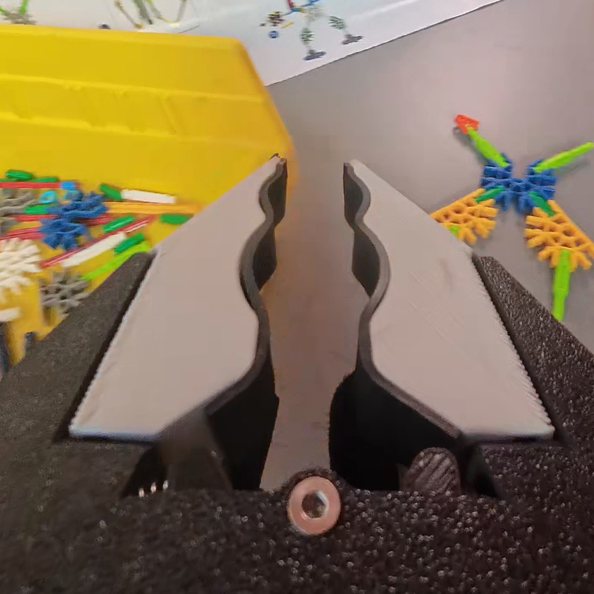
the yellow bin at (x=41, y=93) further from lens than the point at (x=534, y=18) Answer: No.
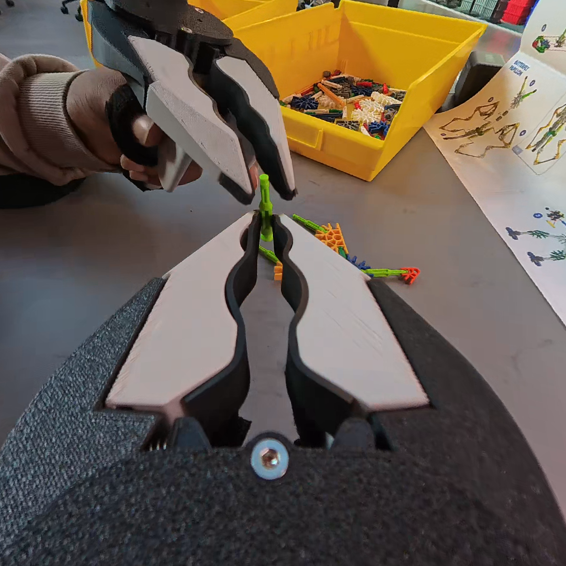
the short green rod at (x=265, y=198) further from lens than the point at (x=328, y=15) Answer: No.
